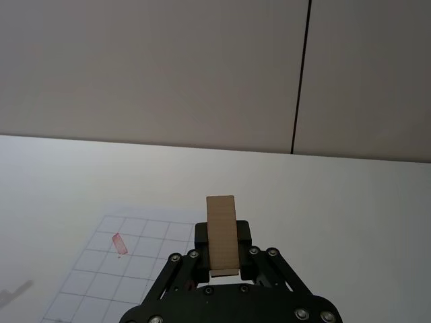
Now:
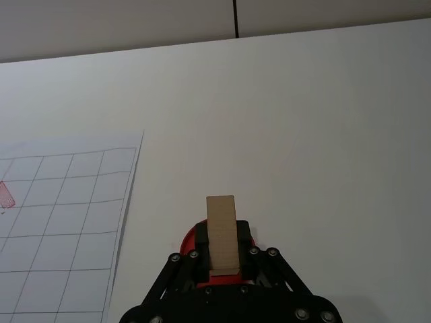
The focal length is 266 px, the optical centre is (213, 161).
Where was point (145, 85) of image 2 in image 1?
[223, 179]
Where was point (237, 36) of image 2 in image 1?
[292, 152]
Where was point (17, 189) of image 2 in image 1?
[129, 241]
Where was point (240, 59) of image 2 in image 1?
[294, 170]
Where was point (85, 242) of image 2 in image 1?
hidden
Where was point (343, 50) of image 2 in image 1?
[372, 176]
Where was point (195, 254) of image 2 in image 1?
on the gripper
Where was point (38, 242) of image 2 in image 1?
[145, 284]
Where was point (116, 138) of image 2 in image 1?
[202, 216]
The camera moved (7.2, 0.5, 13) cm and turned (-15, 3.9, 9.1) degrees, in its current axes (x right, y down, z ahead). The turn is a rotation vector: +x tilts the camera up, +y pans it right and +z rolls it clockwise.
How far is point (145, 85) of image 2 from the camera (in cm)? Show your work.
In image 1: (223, 179)
Lens distortion: small
Without the rotation = (223, 179) rotated by (15, -3.9, -9.1) degrees = (202, 109)
Shift in x = 202 - 145 = 57 px
Pixels from centre = 202 - 213 = -11 px
Depth = (focal length · move right - pixels from centre · move ahead) / shift = (266 · 7.2 - (-11) · 13) / 57 = (1915.2 - (-143)) / 57 = 2058.2 / 57 = 36.1 cm
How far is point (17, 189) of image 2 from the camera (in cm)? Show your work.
In image 1: (129, 241)
Lens distortion: small
Without the rotation = (129, 241) rotated by (15, -3.9, -9.1) degrees = (121, 183)
Shift in x = 121 - 17 = 104 px
Pixels from centre = 121 - 213 = -92 px
Depth = (focal length · move right - pixels from centre · move ahead) / shift = (266 · 7.2 - (-92) · 13) / 104 = (1915.2 - (-1196)) / 104 = 3111.2 / 104 = 29.9 cm
